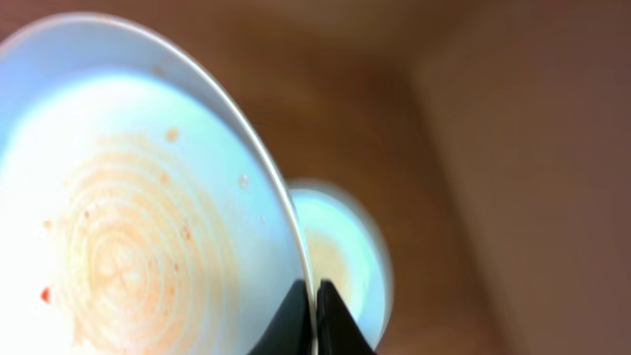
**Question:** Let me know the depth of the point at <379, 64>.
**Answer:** 647 millimeters

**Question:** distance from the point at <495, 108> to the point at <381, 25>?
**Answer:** 252 millimeters

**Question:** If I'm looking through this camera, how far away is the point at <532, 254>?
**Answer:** 491 millimeters

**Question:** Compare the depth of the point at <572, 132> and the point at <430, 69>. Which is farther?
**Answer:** the point at <430, 69>

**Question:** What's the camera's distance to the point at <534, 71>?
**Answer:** 500 millimeters

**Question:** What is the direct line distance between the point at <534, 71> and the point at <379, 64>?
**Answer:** 268 millimeters

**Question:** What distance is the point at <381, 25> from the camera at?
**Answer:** 583 millimeters

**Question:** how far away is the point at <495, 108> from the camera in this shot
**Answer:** 551 millimeters

